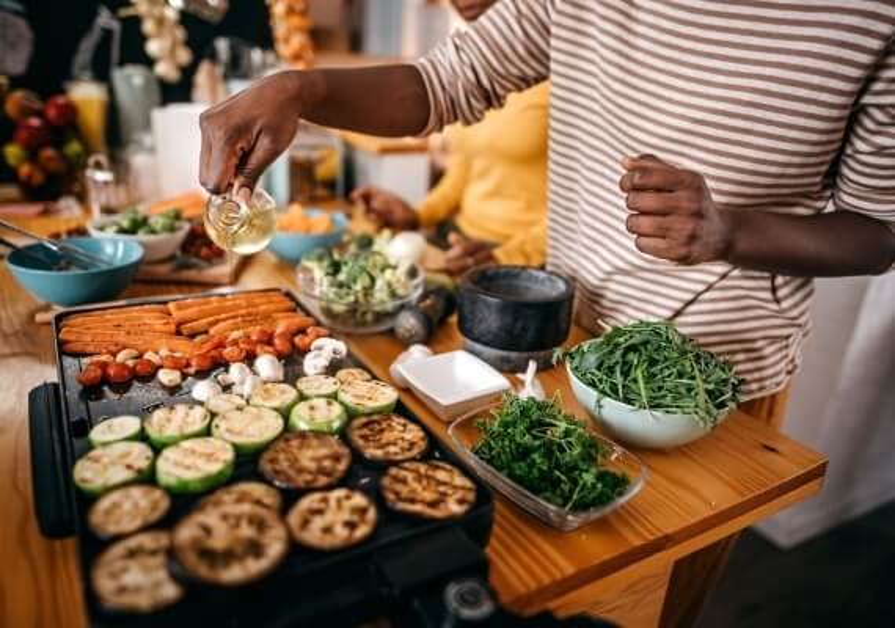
(1) What's the grasp width for the grilled eggplant slice seen at (231, 544)?
1: 6 cm 2: 9 cm 3: 14 cm
Solution: 2
(2) From the image, estimate how long the blue ceramic bowl seen at (77, 278) really is.
1: 17 cm 2: 35 cm
Solution: 1
(3) Actual length of the grilled zucchini slice seen at (127, 511), please.
1: 4 cm 2: 7 cm 3: 15 cm
Solution: 2
(4) Find the distance between the white ceramic bowl seen at (638, 419) and the camera.
1: 42 cm 2: 92 cm
Solution: 2
